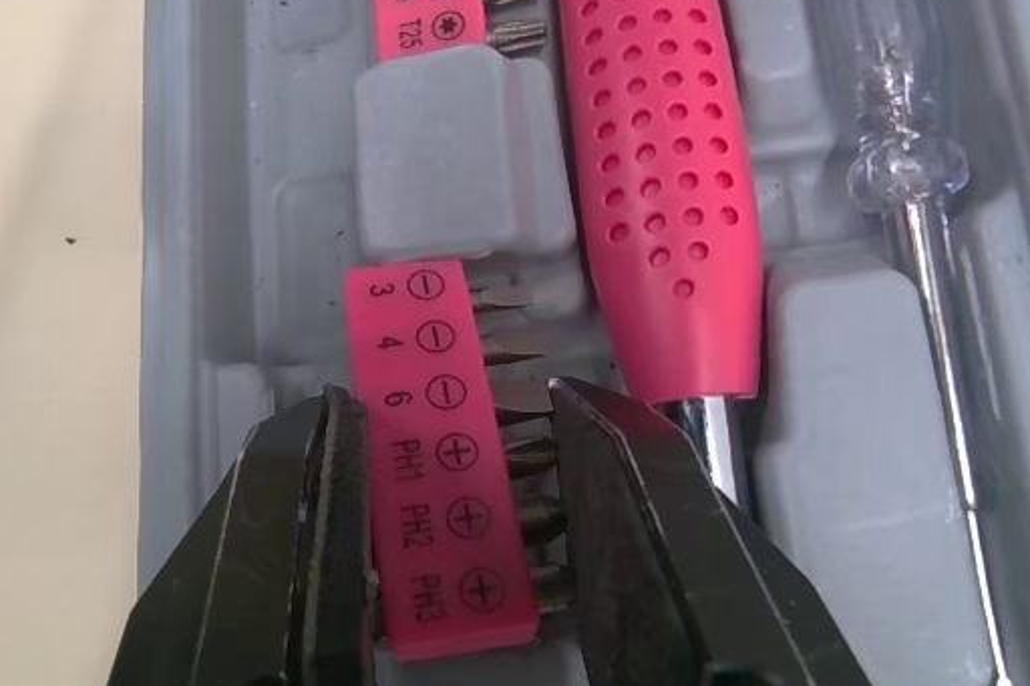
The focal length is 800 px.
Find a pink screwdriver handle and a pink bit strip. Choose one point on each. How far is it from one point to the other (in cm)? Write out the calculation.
Pink screwdriver handle: at (638, 127), depth: about 10.3 cm
Pink bit strip: at (439, 536), depth: about 8.9 cm
Gap across the image: about 5.6 cm
Depth gap = 10.3 - 8.9 = 1.4 cm
Straight-line distance = sqrt(gap across the image^2 + depth gap^2) = sqrt(5.6^2 + 1.4^2) = 5.8 cm
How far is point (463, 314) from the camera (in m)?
0.097
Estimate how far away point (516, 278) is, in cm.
10.9
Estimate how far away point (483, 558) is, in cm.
8.8
